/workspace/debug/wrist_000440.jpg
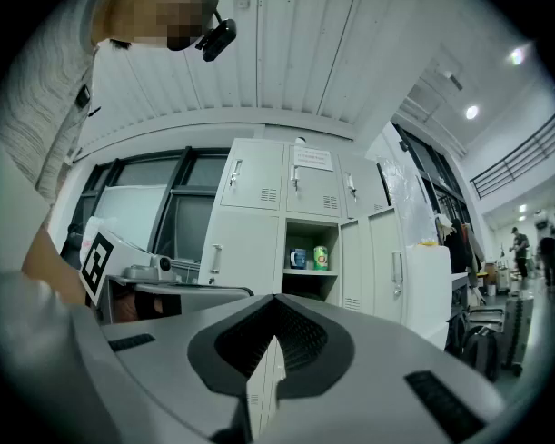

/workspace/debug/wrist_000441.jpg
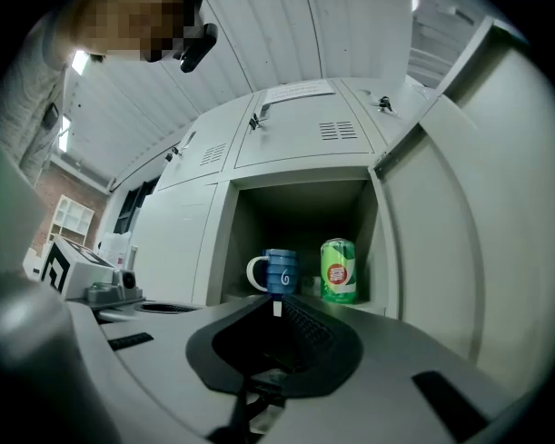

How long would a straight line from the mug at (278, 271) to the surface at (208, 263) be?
4.5 in
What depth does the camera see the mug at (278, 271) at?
9.0 in
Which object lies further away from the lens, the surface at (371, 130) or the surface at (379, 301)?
the surface at (371, 130)
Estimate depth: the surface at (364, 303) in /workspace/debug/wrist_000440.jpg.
15.1 in
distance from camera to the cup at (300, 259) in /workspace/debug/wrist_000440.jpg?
22.9 in
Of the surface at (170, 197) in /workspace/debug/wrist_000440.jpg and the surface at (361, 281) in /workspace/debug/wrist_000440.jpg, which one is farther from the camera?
the surface at (170, 197) in /workspace/debug/wrist_000440.jpg
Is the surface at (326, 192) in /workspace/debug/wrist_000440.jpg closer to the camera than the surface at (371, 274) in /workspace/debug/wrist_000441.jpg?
no
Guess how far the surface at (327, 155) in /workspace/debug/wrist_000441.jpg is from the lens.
8.2 in
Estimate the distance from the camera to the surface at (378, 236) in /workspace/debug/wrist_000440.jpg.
16.3 in
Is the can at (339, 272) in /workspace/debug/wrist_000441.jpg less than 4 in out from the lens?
no
